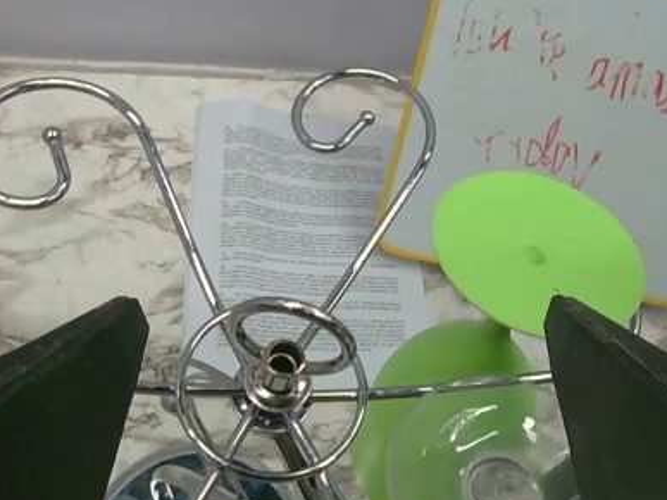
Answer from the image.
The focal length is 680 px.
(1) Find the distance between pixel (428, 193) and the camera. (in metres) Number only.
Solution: 0.591
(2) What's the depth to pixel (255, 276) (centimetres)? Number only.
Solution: 58.2
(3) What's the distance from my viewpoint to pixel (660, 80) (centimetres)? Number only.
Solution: 57.1
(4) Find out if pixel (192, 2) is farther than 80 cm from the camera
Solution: nope
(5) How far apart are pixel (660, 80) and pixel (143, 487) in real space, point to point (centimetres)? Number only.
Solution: 52.8
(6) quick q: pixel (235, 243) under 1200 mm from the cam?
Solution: yep
